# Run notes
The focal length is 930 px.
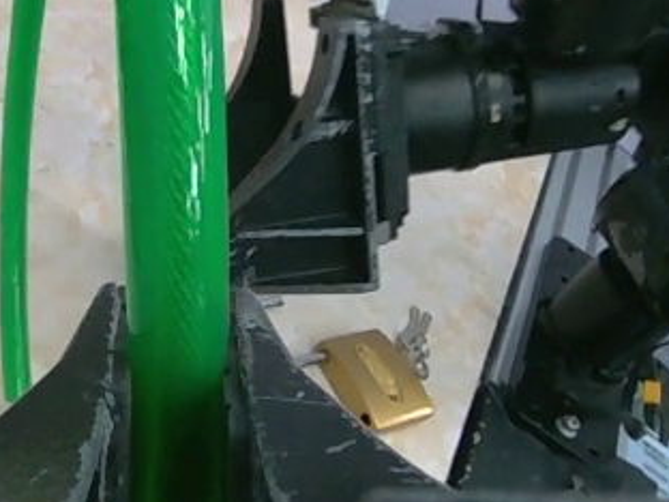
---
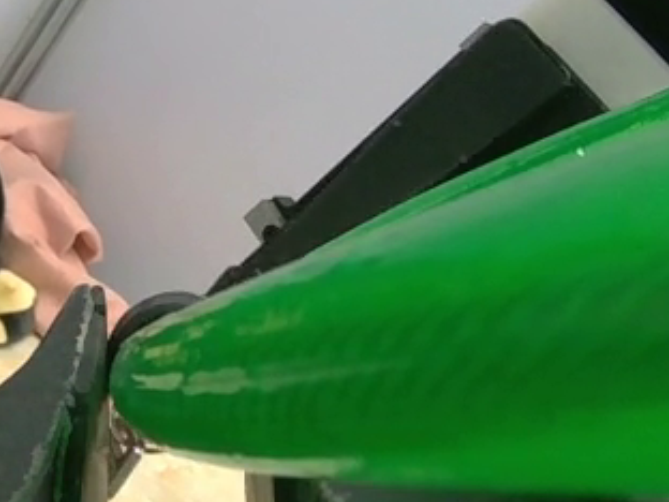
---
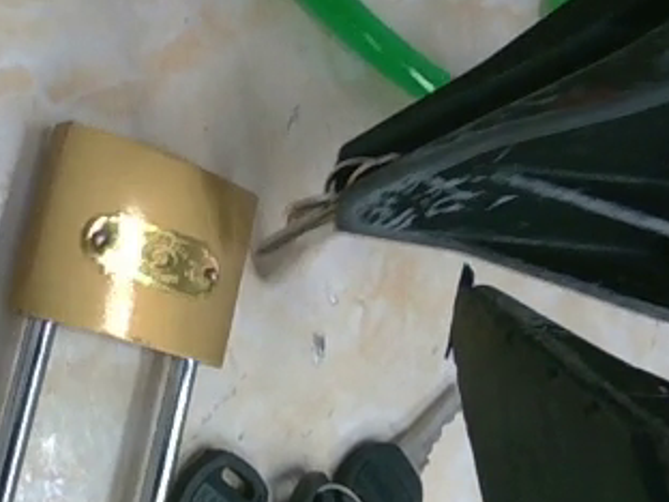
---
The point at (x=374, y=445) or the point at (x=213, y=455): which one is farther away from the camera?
The point at (x=374, y=445), by depth.
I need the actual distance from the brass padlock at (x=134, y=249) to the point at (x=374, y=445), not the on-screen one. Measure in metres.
0.106 metres or so.
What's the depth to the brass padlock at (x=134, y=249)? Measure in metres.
Its depth is about 0.207 metres.
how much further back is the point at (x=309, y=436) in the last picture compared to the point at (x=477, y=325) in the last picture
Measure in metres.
Approximately 0.124 metres.
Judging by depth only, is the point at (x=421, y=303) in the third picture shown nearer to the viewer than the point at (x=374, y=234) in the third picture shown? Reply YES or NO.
NO
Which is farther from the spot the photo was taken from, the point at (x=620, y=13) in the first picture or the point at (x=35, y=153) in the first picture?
The point at (x=35, y=153) in the first picture is more distant.
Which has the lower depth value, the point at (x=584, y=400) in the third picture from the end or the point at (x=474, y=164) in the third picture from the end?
The point at (x=474, y=164) in the third picture from the end, it seems.
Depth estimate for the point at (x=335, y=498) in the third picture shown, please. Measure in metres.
Estimated at 0.266 metres.
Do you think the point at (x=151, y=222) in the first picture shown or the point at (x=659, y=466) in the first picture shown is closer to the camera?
That would be the point at (x=151, y=222) in the first picture shown.
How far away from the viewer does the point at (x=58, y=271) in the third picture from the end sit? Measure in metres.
0.457 metres from the camera.
